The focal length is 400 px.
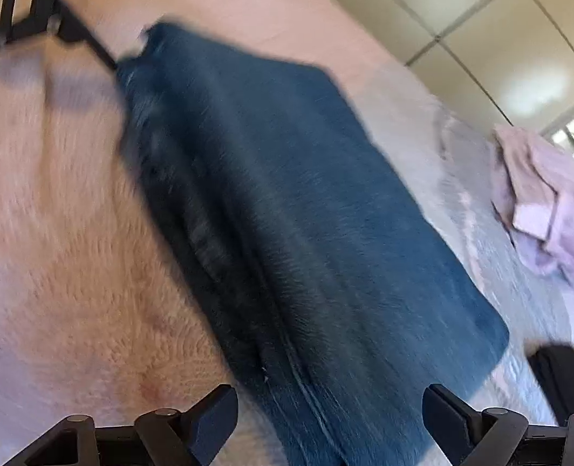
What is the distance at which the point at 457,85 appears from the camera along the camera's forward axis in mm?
1967

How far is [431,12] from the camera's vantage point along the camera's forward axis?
1794 mm

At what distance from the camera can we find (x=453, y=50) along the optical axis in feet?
6.129

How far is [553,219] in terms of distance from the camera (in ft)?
2.265

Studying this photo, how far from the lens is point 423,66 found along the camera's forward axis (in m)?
1.966

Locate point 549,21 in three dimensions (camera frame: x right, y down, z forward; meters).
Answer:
(1.313, -1.197, 1.578)

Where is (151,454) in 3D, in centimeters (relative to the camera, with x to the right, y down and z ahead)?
(-2.9, 4.3, 7.0)

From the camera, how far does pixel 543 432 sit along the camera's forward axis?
0.068m

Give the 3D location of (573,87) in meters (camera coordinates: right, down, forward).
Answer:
(1.534, -0.893, 1.721)

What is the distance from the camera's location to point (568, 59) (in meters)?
1.646

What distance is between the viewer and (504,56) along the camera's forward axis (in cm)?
178.9

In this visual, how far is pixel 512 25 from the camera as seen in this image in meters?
1.675
